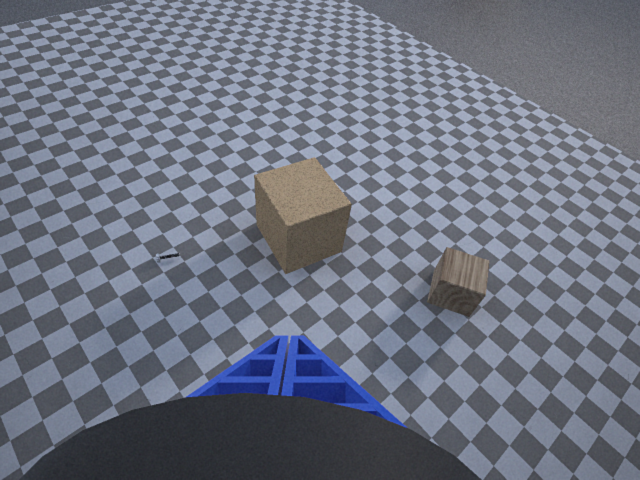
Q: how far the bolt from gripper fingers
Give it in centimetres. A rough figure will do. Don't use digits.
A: thirty-four centimetres
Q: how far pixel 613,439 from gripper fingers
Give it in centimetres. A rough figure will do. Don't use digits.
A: thirty-eight centimetres
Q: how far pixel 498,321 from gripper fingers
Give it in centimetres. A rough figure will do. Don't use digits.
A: thirty-six centimetres
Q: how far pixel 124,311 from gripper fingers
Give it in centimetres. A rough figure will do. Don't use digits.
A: thirty-two centimetres
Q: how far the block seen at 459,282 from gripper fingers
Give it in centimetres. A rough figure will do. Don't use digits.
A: thirty centimetres
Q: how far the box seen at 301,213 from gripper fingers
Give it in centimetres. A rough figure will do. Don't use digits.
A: twenty-six centimetres
